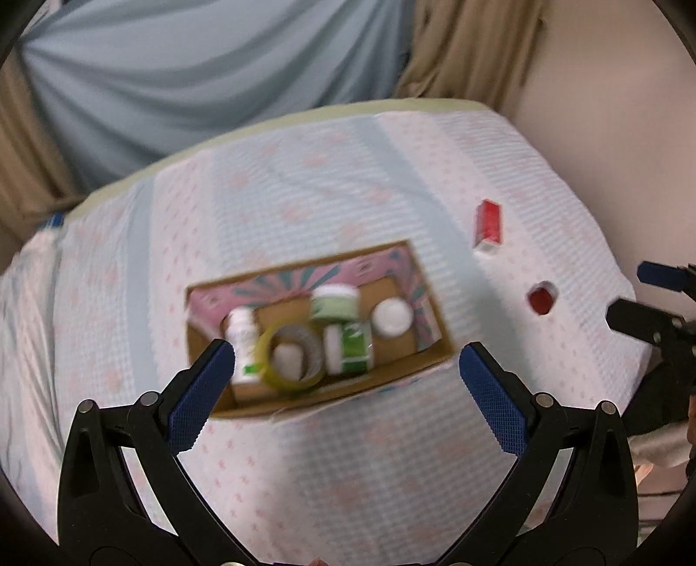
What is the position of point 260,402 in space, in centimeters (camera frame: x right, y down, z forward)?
(-12.5, 19.1, 33.5)

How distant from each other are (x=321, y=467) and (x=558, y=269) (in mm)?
592

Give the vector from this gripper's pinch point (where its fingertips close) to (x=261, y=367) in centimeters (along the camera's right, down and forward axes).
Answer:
(-10.4, 8.5, 16.6)

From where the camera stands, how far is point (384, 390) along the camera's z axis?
353 mm

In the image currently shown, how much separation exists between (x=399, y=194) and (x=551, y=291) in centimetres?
35.4

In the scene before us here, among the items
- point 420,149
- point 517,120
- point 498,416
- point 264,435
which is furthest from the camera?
point 517,120

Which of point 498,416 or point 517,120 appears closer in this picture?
point 498,416

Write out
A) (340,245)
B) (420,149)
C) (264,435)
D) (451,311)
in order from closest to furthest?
(264,435)
(451,311)
(340,245)
(420,149)

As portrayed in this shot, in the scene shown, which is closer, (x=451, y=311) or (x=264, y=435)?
(x=264, y=435)

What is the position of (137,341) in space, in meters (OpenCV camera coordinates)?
(-0.374, 0.129, 0.354)

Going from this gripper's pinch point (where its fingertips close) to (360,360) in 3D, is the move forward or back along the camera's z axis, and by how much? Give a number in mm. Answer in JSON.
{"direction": "forward", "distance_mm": 189}

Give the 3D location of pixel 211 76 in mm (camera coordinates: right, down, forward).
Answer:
(-417, -585, 581)

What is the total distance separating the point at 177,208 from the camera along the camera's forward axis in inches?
18.97

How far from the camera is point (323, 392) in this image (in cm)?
28.6

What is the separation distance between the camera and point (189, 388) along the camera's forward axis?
0.071 meters

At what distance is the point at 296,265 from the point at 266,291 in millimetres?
64

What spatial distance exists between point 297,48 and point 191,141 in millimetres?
472

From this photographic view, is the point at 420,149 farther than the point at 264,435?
Yes

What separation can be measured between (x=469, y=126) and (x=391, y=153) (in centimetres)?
30.9

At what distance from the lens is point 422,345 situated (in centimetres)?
36.2

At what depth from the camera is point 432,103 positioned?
0.703 meters

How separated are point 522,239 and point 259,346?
537 millimetres

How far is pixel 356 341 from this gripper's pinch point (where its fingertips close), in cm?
20.4

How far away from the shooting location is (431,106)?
2.258ft

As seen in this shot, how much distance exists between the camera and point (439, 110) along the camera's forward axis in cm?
67.7

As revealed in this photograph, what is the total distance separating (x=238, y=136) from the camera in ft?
1.916

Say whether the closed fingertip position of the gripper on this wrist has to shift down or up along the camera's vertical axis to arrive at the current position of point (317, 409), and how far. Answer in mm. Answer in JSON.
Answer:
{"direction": "down", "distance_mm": 118}
